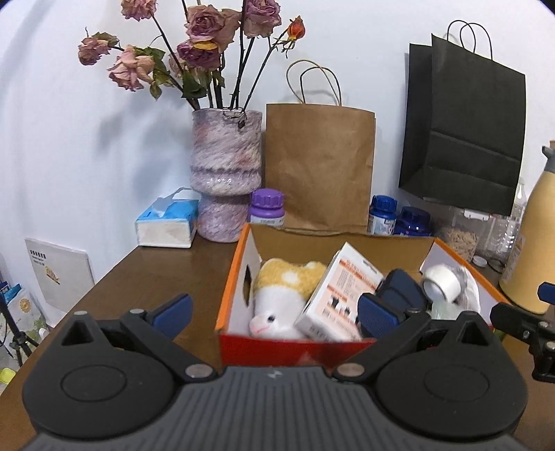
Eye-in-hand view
What's the camera's distance to the vase at [225, 173]? Give it in m.
=> 0.422
Could you tell me how far apart the bare table at [166, 278] and the box at [231, 295] really are? Give it in m.
=> 0.183
The box at [231, 295] — depth? Give it in m.
=> 0.226
depth from camera for point [242, 27]
Give it in m.
=> 0.284
What is the Euclidean distance between the vase at [225, 173] and the plush toy at [281, 291]? Give it in m.
=> 0.238
Tell me the distance from the viewpoint to the bare table at [166, 278]. Give it in m.
=> 0.360
Which one is less deep in the scene, point [332, 87] or the plush toy at [281, 291]?
=> plush toy at [281, 291]
Say the depth of point [227, 148]. Give it in m.
=> 0.405
